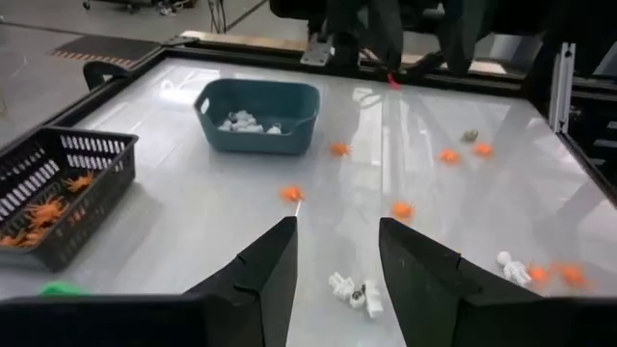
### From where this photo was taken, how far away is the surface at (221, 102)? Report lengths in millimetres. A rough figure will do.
445 millimeters

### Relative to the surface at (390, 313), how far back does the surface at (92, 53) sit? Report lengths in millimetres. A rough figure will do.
2404 millimeters

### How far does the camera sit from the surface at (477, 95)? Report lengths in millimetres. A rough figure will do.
579 millimeters

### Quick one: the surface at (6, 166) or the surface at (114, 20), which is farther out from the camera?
the surface at (114, 20)

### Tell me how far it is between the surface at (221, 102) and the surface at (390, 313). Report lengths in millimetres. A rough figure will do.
348 millimeters

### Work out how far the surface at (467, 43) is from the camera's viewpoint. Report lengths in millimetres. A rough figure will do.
152 millimeters

